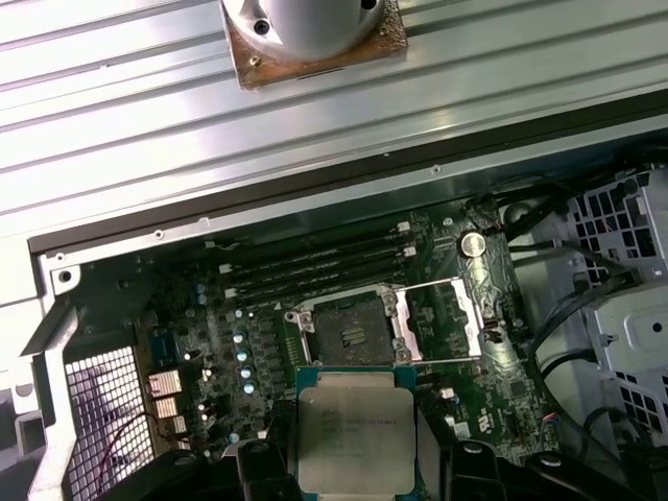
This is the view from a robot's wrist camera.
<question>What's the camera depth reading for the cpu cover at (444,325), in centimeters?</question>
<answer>Approximately 34.1 cm.</answer>
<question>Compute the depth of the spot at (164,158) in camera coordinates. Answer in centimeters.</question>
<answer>Approximately 37.2 cm.</answer>
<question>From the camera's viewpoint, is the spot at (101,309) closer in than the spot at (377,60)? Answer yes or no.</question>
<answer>Yes.</answer>
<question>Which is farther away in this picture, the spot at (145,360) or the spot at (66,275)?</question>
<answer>The spot at (145,360).</answer>
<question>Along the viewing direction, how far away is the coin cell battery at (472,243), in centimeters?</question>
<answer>Approximately 34.1 cm.</answer>
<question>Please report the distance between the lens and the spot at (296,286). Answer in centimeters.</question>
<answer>Approximately 34.4 cm.</answer>
